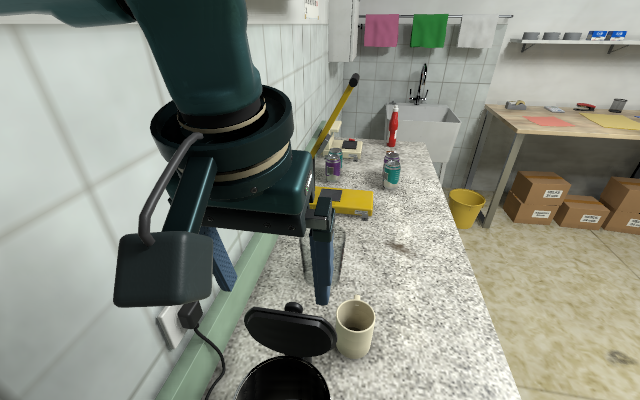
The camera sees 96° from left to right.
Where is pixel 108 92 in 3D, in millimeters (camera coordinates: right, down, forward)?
(-239, -122, 328)

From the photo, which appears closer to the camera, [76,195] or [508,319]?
[76,195]

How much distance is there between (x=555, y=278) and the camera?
6.578ft

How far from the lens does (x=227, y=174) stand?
136 mm

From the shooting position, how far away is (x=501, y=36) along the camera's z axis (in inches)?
93.04

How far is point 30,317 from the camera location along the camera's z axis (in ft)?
0.89

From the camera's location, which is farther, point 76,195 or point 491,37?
point 491,37

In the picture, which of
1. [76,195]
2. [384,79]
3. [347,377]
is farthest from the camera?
[384,79]

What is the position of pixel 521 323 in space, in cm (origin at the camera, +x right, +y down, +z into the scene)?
(118.2, 72.4, 170.3)

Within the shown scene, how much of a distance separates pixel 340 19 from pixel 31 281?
1822 millimetres

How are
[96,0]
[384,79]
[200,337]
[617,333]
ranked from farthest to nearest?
[384,79] → [617,333] → [200,337] → [96,0]

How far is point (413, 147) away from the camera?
1.65 metres

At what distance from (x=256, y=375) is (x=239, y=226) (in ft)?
1.02

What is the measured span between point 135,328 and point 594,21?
334.6cm

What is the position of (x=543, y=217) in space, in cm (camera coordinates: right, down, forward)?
(192.3, 15.1, 249.9)

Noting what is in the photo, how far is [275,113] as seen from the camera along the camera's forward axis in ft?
0.50

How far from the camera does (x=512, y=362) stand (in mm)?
1507

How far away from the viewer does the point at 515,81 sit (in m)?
2.51

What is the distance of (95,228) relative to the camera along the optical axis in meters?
0.33

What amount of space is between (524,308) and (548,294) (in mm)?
247

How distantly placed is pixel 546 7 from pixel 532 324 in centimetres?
231.7

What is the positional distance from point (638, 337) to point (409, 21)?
2.61m

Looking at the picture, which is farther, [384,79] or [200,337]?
[384,79]
